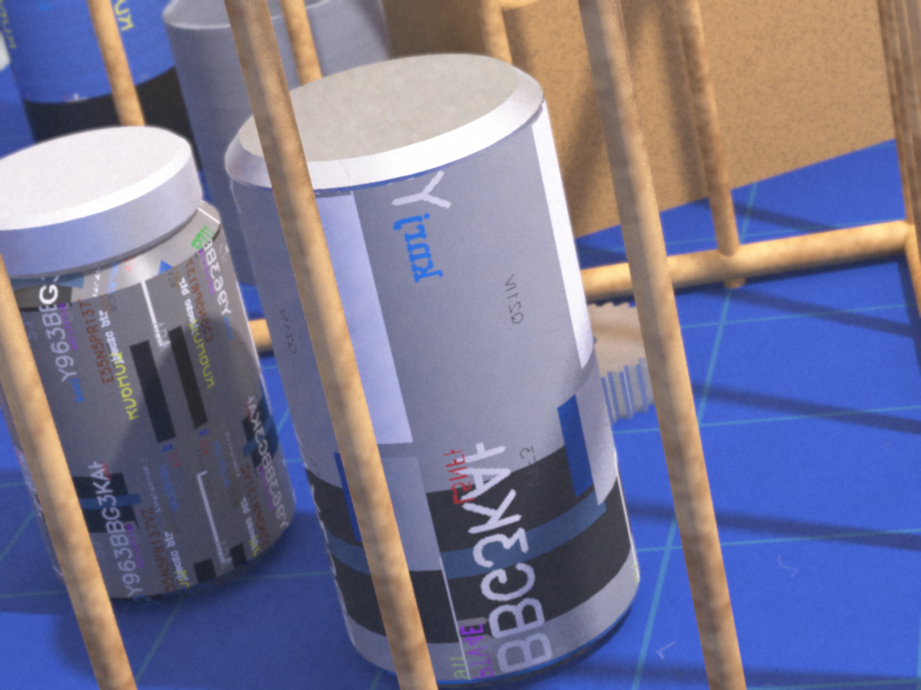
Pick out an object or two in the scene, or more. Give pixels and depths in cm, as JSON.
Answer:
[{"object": "jar", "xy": [143, 362], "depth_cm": 52.9}]

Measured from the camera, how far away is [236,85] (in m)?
0.696

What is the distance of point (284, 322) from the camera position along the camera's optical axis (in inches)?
18.59

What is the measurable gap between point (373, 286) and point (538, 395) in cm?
4.3

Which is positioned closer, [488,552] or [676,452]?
[676,452]

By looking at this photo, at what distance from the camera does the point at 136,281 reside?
1.714 feet

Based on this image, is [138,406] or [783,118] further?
[783,118]

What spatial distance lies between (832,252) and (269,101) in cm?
32.0

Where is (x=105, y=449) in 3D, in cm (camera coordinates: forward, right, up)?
(53.6, -8.1, -2.4)

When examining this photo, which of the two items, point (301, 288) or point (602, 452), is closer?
point (301, 288)

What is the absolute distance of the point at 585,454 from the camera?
1.596ft

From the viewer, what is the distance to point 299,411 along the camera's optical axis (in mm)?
484

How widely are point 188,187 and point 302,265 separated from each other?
172 mm

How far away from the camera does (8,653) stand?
1.814ft

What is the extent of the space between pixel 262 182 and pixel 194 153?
0.387 meters

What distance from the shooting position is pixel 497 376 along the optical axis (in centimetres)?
46.6

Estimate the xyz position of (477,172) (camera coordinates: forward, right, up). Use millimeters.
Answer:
(451, 3, 33)

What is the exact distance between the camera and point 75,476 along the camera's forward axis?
21.30 inches
